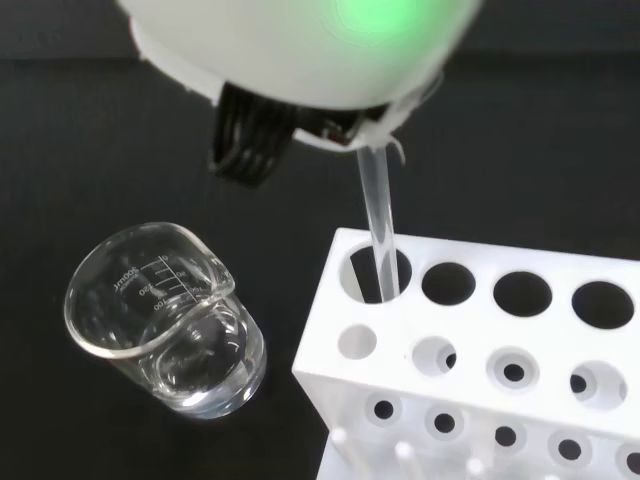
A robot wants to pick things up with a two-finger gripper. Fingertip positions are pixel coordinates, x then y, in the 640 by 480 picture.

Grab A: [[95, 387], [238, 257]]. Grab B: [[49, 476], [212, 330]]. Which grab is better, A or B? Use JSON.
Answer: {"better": "A", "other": "finger_hits_object"}

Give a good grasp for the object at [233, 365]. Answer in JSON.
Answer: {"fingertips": [[88, 382], [235, 252]]}

